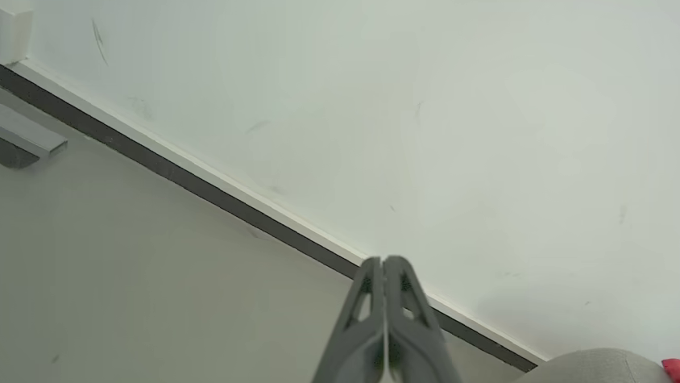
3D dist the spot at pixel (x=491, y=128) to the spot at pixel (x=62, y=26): 681 mm
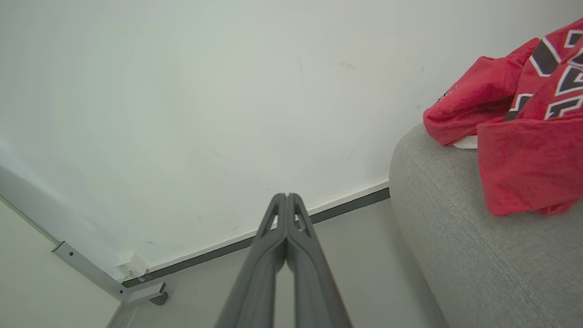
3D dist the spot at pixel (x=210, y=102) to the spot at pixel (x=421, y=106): 549 mm
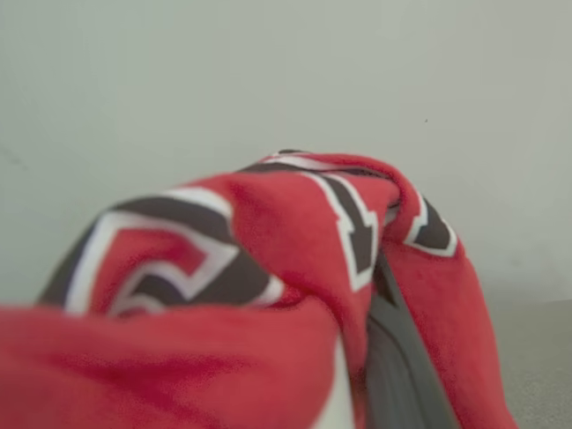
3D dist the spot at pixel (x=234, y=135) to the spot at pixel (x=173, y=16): 143 mm
